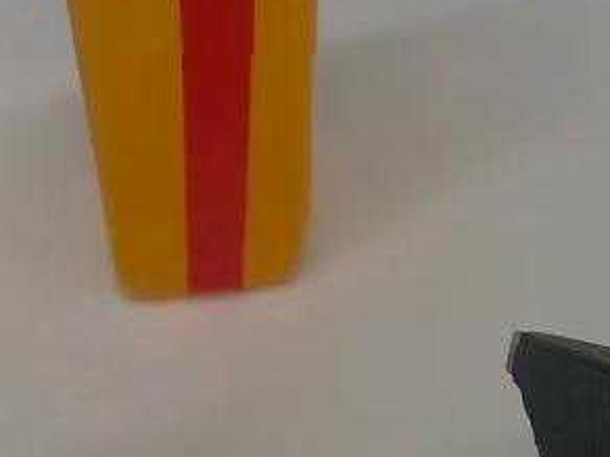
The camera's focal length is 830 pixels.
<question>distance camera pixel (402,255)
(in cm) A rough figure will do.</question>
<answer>Estimated at 19 cm.</answer>
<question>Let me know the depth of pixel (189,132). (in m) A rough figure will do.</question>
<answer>It's 0.15 m away.</answer>
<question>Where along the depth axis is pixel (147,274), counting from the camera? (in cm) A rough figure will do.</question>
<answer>17 cm from the camera.</answer>
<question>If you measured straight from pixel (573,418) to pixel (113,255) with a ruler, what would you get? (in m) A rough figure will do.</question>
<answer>Around 0.10 m.</answer>
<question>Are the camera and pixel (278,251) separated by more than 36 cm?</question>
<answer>No</answer>
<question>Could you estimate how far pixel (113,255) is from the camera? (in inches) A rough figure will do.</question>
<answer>7 in.</answer>
